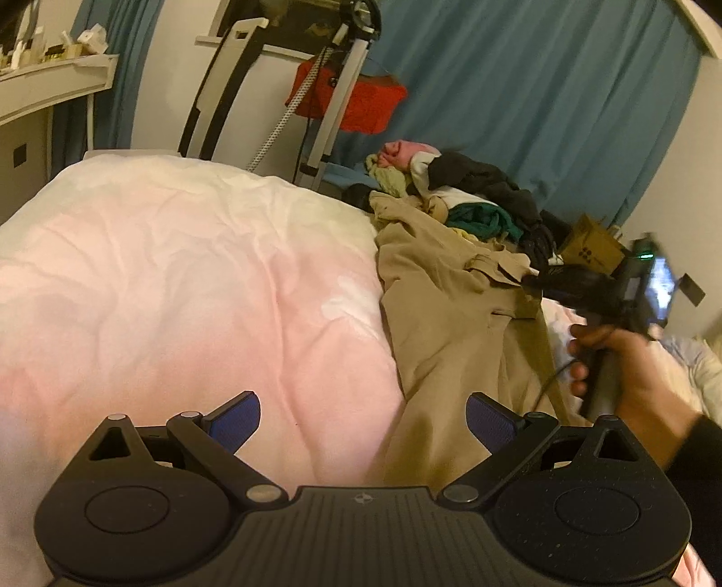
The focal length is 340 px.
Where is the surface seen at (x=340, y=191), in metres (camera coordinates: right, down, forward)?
(-0.093, -0.474, 1.217)

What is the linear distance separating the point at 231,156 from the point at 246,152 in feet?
0.27

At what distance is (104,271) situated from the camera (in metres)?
0.21

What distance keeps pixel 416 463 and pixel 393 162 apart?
4.023 feet

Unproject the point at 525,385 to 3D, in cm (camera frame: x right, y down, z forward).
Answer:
(16.0, 7.0, 30.2)

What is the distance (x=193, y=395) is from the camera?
18.2 centimetres

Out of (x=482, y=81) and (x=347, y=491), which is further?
(x=482, y=81)

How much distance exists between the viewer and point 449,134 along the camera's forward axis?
1.36 meters

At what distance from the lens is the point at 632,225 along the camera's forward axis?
1435 mm

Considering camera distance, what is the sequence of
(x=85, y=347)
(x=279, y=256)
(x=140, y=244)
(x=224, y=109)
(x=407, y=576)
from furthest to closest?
(x=224, y=109), (x=279, y=256), (x=140, y=244), (x=85, y=347), (x=407, y=576)

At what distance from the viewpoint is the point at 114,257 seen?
0.23 metres

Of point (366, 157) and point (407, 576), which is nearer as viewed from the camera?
point (407, 576)

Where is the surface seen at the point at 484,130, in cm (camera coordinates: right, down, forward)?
(55.8, -86.2, 132.2)

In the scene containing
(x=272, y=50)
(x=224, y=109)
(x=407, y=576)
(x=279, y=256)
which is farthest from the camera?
(x=272, y=50)

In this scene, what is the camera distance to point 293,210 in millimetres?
402

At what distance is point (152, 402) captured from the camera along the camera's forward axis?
0.17m

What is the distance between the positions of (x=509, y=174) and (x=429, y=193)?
1.973ft

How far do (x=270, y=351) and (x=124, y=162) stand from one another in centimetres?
34.4

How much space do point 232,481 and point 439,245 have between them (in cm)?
38.1

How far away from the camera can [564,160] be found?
51.19 inches

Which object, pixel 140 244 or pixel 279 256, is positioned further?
pixel 279 256

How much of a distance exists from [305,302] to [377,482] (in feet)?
0.53

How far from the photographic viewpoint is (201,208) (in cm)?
32.2
